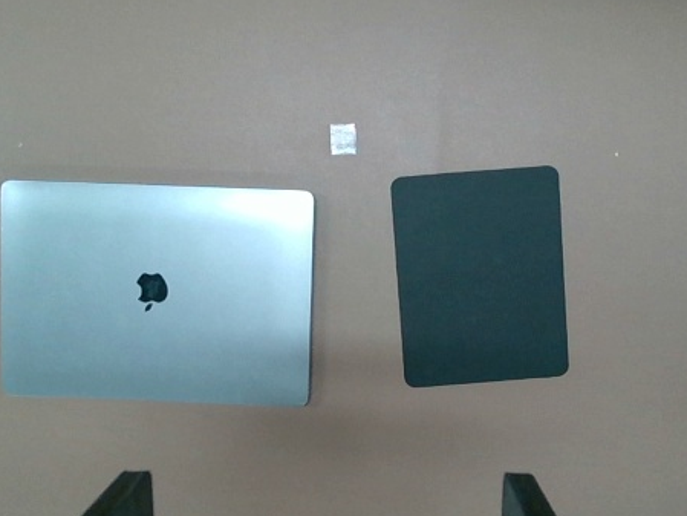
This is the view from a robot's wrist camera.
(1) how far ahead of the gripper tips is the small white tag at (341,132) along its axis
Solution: 0.423m.
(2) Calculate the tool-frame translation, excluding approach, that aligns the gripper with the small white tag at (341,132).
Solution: Left: 0.014m / up: 0.151m.
